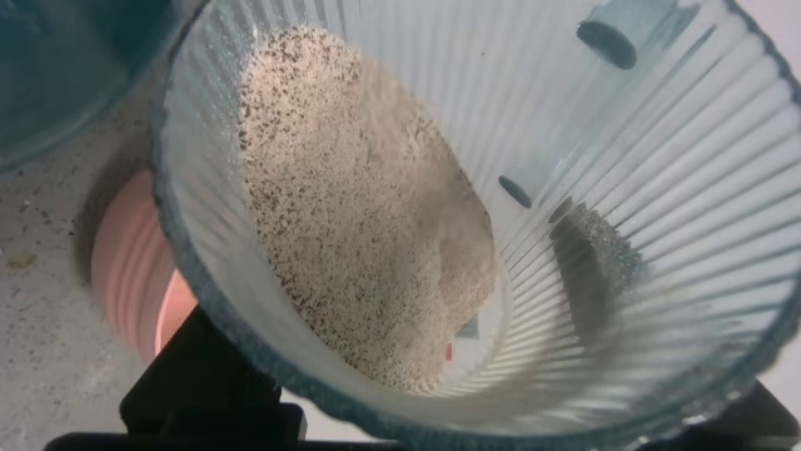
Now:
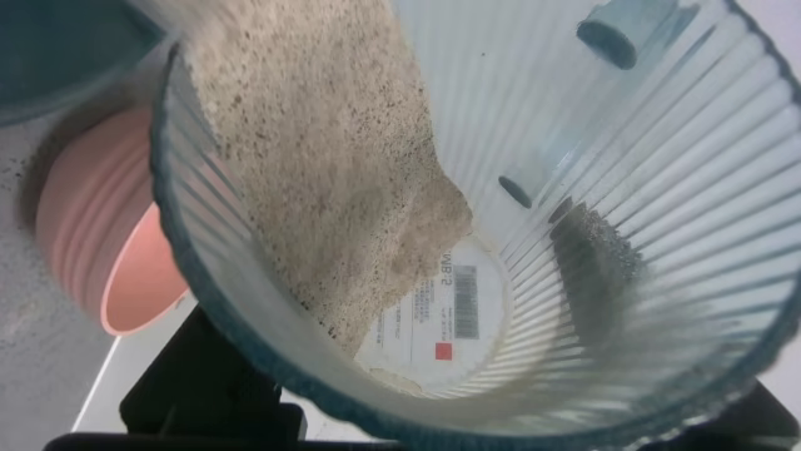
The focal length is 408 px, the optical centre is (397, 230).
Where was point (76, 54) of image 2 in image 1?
[66, 92]
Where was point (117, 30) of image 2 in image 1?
[105, 61]
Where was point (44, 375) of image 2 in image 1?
hidden
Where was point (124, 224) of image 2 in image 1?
[165, 267]
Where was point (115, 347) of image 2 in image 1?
hidden
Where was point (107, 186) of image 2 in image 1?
[145, 231]
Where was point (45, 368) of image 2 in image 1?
hidden
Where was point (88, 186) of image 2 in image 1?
[128, 233]
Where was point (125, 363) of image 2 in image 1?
hidden
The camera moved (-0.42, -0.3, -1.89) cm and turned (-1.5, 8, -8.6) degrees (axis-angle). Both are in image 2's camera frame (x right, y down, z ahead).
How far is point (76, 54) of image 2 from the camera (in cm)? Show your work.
Same point in image 1: (66, 92)
Lens distortion: small
With the camera's turn undone = (66, 92) rotated by (1.5, -8, 8.6) degrees = (-15, 0)
Disparity in x = -15 - 76 = -91 px
Pixels from centre = -15 - 397 = -412 px
Depth = (focal length * move right - pixels from centre * move ahead) / disparity = (408 * (-0.42) - (-412) * (-1.89)) / (-91) = (-171.36 - 778.68) / (-91) = -950.04 / (-91) = 10.4 cm
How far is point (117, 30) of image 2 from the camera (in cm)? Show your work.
Same point in image 1: (105, 61)
Lens distortion: small
With the camera's turn undone = (105, 61) rotated by (1.5, -8, 8.6) degrees = (39, -25)
Disparity in x = 39 - 117 = -78 px
Pixels from centre = 39 - 397 = -358 px
Depth = (focal length * move right - pixels from centre * move ahead) / disparity = (408 * (-0.42) - (-358) * (-1.89)) / (-78) = (-171.36 - 676.62) / (-78) = -847.98 / (-78) = 10.9 cm
